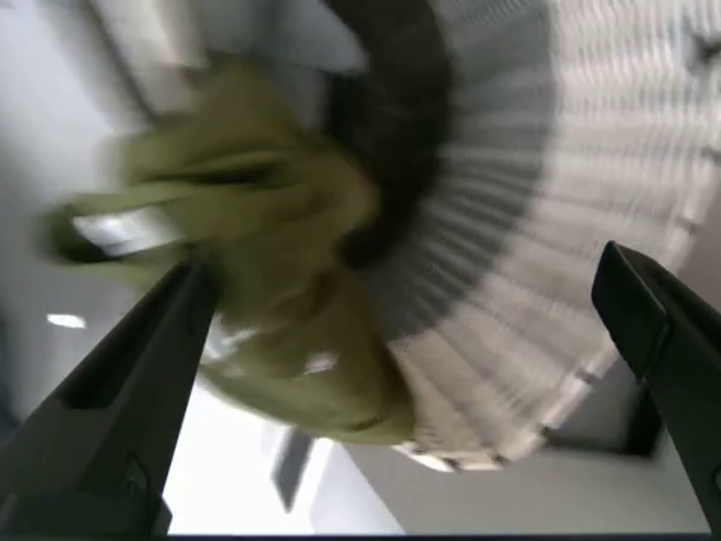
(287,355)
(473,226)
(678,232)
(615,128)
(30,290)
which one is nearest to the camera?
(287,355)

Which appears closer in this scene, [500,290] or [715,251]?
[500,290]

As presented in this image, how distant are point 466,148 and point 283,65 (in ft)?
0.818

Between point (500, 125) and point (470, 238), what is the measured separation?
11.5cm

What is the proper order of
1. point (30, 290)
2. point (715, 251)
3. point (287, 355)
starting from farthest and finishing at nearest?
point (715, 251), point (30, 290), point (287, 355)

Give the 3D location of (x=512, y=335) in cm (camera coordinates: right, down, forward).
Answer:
(12.0, 5.1, 37.9)

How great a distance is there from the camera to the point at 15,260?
1.826 ft

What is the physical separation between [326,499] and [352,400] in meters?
0.436

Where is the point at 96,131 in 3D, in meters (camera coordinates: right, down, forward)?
(-0.302, -0.160, 0.564)

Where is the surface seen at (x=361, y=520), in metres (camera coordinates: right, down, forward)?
(0.002, 0.284, 0.551)

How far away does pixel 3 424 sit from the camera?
576mm

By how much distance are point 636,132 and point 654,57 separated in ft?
0.166

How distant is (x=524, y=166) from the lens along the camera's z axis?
447 millimetres

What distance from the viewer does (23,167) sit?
1.778 ft

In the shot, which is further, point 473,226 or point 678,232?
point 473,226

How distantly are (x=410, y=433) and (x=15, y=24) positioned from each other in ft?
1.891

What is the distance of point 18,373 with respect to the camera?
0.577 meters

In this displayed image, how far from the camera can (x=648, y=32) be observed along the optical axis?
0.321 m

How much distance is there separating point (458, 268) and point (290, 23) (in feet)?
1.218

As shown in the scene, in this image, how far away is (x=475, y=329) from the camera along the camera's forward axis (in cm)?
40.7

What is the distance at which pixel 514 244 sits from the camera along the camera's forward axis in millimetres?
430

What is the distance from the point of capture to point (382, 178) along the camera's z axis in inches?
25.12

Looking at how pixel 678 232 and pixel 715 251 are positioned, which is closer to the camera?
pixel 678 232
